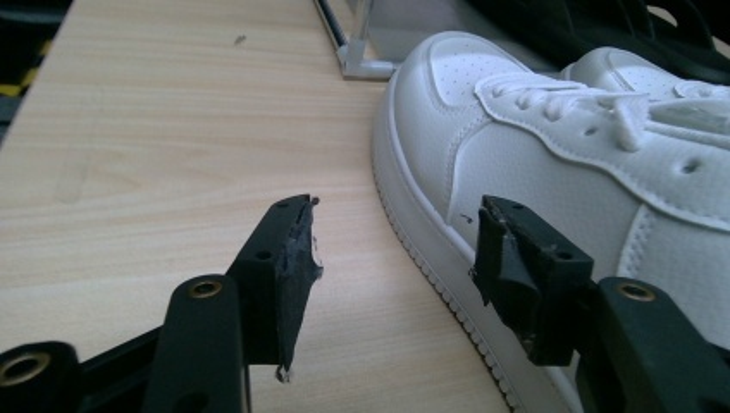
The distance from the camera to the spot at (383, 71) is 269 mm.
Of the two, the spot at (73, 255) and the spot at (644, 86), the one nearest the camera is the spot at (73, 255).
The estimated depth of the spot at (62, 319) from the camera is 131 mm.
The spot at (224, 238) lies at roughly 166 mm from the camera.
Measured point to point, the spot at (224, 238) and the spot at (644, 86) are 252 mm apart.
